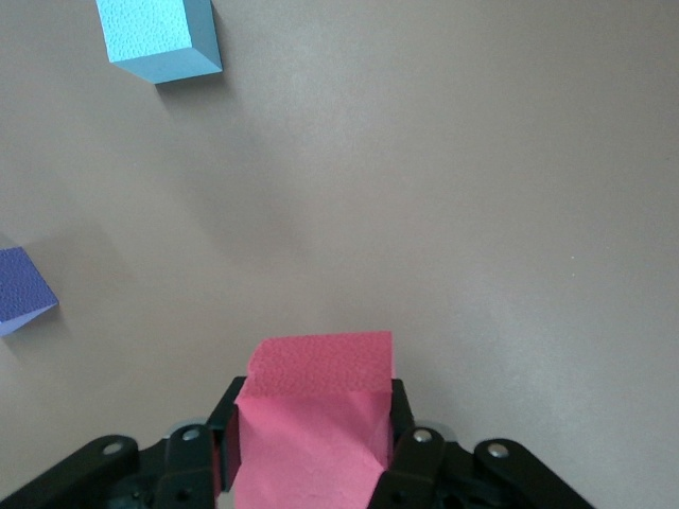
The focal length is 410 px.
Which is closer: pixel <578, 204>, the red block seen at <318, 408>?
the red block seen at <318, 408>
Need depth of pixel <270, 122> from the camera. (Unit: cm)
33.5 centimetres
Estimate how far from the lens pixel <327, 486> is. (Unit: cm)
14.3 centimetres
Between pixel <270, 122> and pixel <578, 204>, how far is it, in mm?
260 millimetres
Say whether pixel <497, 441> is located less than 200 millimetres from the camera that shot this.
yep
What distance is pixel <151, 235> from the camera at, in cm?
35.6 centimetres
